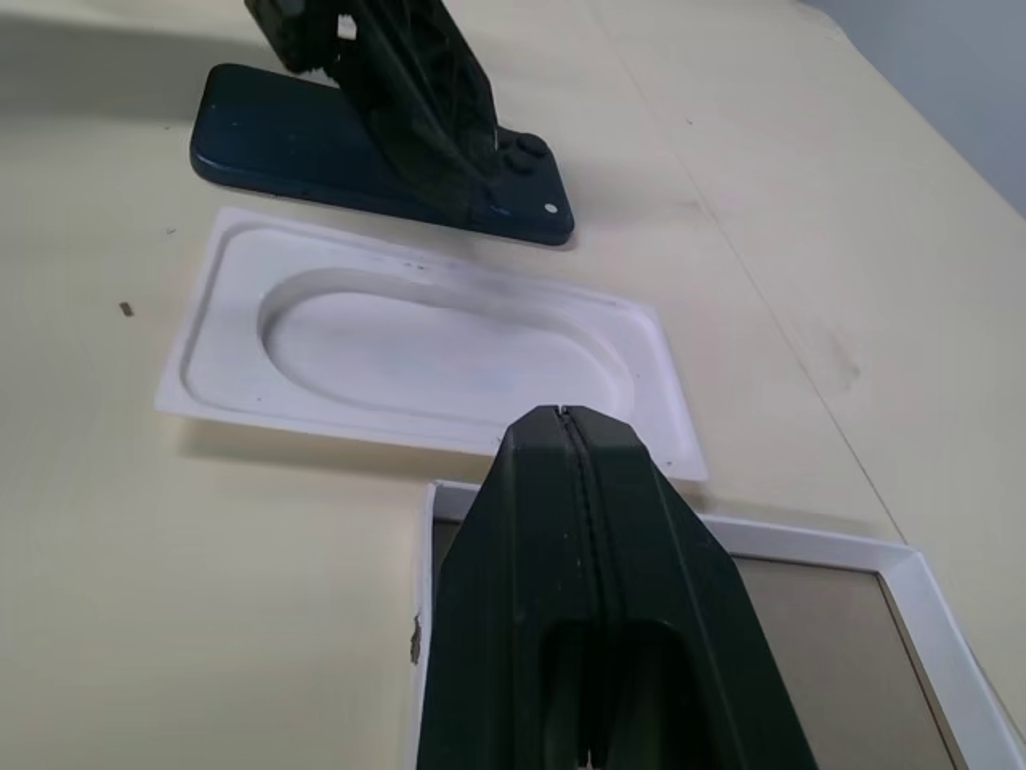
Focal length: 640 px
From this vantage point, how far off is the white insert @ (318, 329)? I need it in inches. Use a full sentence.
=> The depth of the white insert @ (318, 329) is 8 inches.
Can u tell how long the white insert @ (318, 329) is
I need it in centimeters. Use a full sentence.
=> Taking its longest dimension, the white insert @ (318, 329) measures about 18 centimeters.
